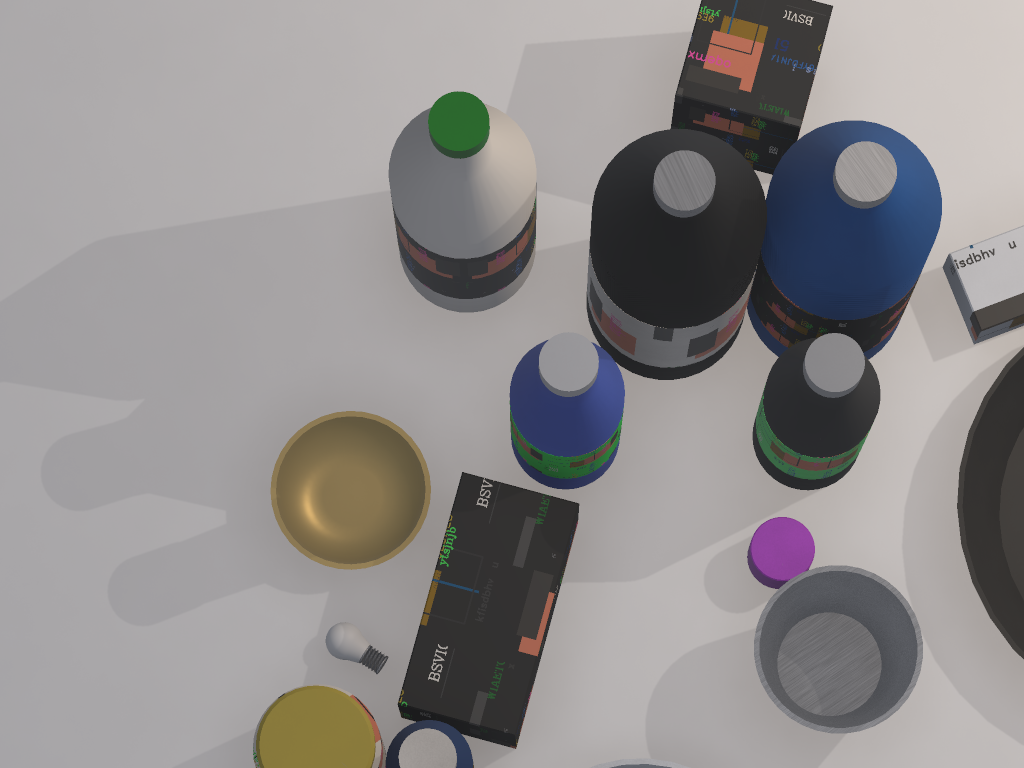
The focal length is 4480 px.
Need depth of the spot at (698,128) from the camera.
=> 2.43m
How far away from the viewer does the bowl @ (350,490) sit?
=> 2.46m
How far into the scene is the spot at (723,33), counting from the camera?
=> 2.38m
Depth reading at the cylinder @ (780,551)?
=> 2.42m
